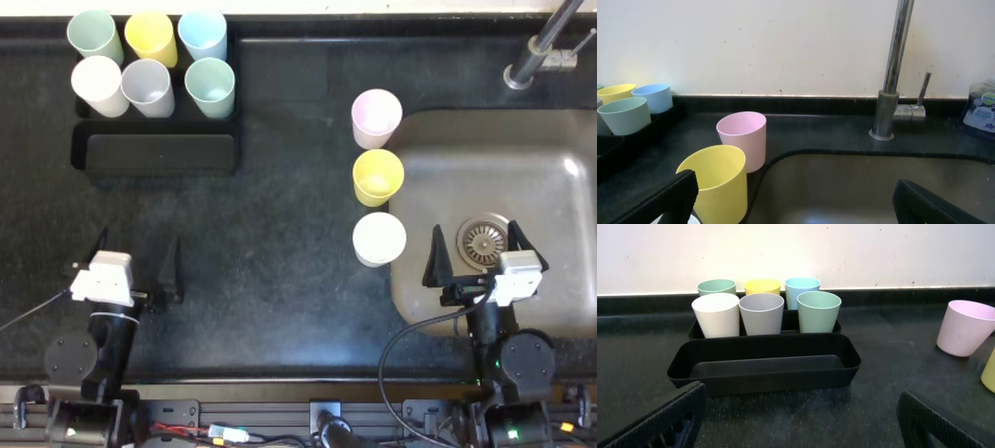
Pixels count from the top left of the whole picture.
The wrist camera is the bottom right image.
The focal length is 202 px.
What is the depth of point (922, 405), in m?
0.076
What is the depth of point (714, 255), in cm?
42.3
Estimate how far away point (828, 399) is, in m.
0.276
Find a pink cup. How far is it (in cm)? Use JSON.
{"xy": [967, 327], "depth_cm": 33.0}
